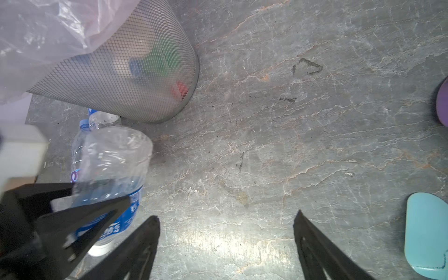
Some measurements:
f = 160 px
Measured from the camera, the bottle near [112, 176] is 19cm away.
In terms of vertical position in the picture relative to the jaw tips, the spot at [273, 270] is further down.
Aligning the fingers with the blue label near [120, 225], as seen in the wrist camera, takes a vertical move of 11cm down.
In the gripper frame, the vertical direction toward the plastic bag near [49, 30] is up.
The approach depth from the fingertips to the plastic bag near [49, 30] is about 8cm.
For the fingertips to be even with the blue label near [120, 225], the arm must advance 8cm.
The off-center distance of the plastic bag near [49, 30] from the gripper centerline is 13cm left.
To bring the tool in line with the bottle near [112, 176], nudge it left.
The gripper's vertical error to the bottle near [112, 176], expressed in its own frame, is 4cm down.
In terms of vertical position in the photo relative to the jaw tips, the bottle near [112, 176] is further up.
